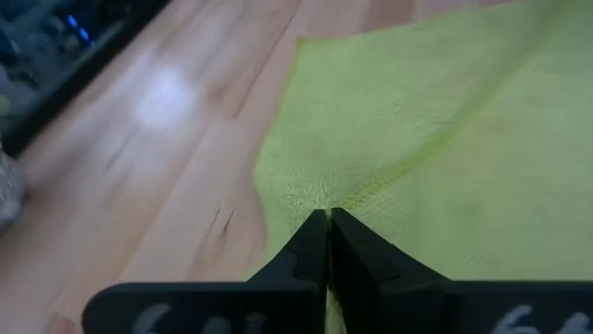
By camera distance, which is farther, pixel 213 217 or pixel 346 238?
pixel 213 217

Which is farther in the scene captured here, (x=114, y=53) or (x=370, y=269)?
(x=114, y=53)

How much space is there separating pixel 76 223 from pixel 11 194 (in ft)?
0.204

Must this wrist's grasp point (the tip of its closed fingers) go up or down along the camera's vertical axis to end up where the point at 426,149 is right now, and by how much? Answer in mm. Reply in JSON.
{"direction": "up", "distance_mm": 30}

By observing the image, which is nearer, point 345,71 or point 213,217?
point 213,217

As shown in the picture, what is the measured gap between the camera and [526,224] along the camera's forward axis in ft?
0.398

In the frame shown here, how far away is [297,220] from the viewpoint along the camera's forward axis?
155 mm

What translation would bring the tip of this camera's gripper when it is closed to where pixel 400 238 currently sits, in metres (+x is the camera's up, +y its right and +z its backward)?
(-0.012, 0.035, -0.024)

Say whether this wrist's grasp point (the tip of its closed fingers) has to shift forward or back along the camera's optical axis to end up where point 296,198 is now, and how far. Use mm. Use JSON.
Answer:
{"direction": "forward", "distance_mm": 53}

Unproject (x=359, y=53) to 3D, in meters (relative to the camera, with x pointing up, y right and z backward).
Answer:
(0.088, 0.046, -0.225)

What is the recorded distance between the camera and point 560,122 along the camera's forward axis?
14.2 cm

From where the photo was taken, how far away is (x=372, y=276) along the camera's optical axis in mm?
61

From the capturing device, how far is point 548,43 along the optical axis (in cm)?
17.3

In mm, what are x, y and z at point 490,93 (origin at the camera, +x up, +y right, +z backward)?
(43, 107, -166)

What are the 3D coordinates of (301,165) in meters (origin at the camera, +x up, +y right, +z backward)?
(0.003, 0.001, -0.176)

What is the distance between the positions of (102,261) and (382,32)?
251mm

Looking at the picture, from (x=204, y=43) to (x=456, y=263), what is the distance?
1.045 ft

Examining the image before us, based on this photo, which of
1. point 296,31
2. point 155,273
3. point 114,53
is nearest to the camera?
point 155,273

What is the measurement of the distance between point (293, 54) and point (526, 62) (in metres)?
0.164

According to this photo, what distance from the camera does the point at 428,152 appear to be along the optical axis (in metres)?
0.156

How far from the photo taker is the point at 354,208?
0.149 metres

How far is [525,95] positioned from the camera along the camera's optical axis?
15.8cm

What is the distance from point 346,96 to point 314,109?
2.3 cm

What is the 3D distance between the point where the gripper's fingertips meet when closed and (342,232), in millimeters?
26

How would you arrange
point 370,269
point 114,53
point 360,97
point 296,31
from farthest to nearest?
point 114,53, point 296,31, point 360,97, point 370,269

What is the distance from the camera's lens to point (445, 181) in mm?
144

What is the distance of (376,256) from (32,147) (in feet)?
1.251
